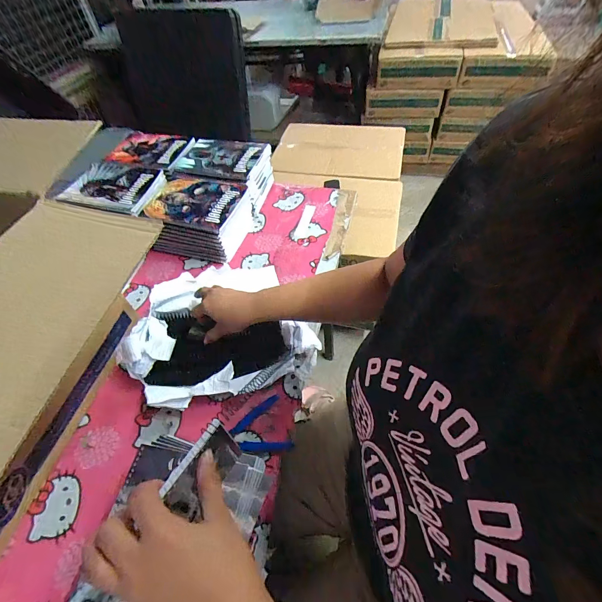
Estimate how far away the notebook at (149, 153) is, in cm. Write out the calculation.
Edges: (104, 158), (194, 139)
Actual size ≈ 23.7 cm
Size in pixels = √((194 - 104)² + (158 - 139)²) = 92 px
Focal length ≈ 330 px
Distance from the camera = focal length · actual size / size in pixels = 330 · 23.7 / 92 = 85.0 cm
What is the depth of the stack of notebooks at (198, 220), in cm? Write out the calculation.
Edges: (143, 213), (251, 213)
Actual size ≈ 25.3 cm
Size in pixels = 251 - 143 = 108 px
Distance from the camera = focal length · actual size / size in pixels = 330 · 25.3 / 108 = 77.3 cm
